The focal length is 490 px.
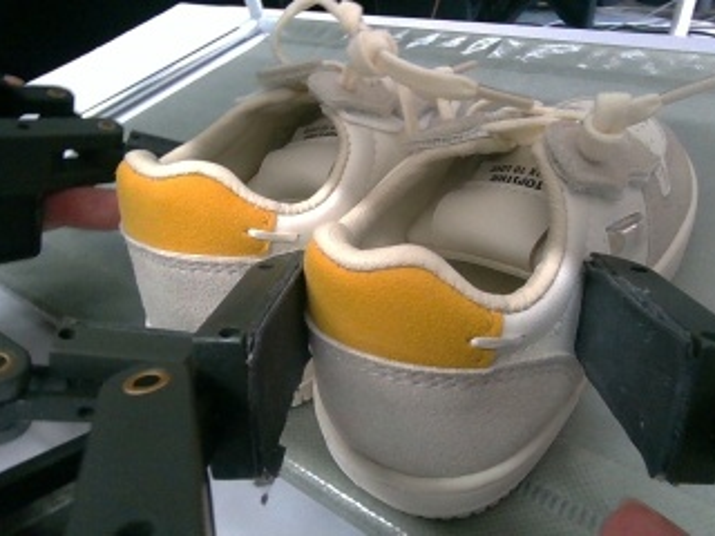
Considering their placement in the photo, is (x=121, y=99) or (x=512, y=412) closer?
(x=512, y=412)

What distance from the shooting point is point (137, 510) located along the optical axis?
0.045m

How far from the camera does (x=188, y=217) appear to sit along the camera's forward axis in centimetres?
10.3

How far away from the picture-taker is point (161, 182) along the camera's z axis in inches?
3.88

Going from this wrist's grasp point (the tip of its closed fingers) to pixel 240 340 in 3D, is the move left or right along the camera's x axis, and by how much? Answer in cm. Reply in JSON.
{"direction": "left", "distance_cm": 3.3}

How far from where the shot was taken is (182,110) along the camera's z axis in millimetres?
301

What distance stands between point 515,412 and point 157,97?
311 millimetres

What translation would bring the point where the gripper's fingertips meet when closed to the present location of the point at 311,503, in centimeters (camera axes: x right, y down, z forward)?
(-3.0, 5.5, 1.5)

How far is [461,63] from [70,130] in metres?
0.207

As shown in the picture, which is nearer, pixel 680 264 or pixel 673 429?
pixel 673 429

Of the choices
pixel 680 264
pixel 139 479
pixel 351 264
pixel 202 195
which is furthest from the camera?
pixel 680 264

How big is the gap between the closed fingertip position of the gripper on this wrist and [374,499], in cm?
5.4

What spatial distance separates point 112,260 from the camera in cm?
20.9

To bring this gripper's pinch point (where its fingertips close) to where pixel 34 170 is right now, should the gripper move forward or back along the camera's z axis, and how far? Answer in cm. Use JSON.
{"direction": "forward", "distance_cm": 3.6}

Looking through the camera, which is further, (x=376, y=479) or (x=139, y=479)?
(x=376, y=479)

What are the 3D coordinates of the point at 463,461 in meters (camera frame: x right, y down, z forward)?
(0.022, 0.040, 0.099)

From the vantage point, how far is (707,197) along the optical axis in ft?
0.551

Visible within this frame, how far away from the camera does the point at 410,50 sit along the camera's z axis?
0.301 meters

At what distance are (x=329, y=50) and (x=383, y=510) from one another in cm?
29.2

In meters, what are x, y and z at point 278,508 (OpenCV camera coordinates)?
(-0.020, 0.062, 0.127)

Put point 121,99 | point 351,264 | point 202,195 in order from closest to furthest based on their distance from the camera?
point 351,264 → point 202,195 → point 121,99

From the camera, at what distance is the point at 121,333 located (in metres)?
0.092

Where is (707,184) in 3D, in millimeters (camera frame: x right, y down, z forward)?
(133, -32, 173)

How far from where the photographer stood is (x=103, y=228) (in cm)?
17.4

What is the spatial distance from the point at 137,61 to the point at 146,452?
398 mm
